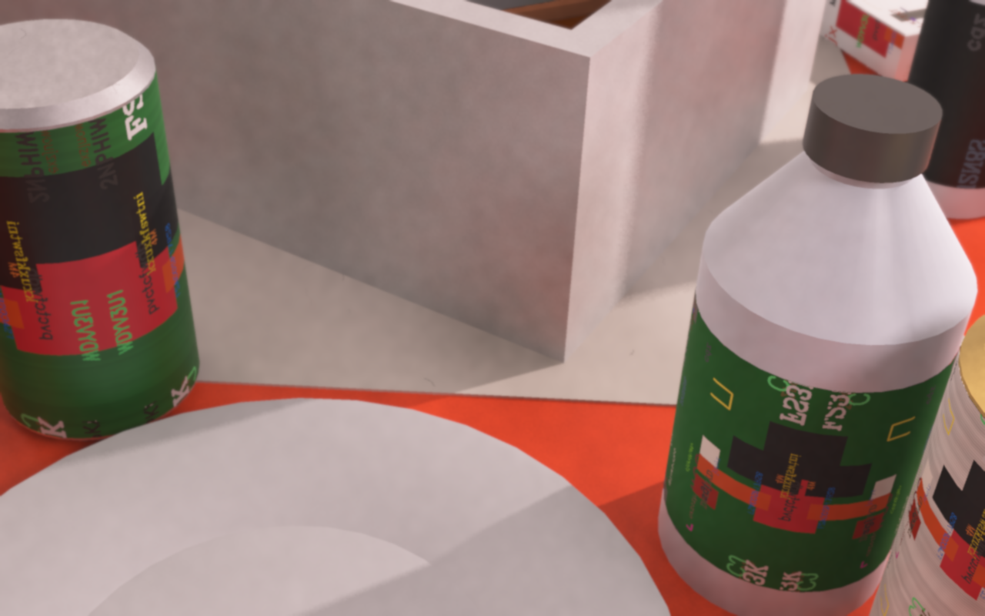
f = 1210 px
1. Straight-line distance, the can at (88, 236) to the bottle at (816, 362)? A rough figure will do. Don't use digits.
Twenty-one centimetres
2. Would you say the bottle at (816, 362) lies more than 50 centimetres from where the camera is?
No
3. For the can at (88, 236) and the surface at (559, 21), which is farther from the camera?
The surface at (559, 21)
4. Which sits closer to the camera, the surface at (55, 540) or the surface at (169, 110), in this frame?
The surface at (55, 540)
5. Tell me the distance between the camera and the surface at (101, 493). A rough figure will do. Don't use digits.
Thirty-seven centimetres
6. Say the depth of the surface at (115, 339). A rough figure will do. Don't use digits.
Thirty-seven centimetres
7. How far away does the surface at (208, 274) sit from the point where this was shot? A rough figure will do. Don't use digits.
Forty-eight centimetres
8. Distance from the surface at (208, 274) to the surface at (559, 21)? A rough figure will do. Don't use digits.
Eighteen centimetres
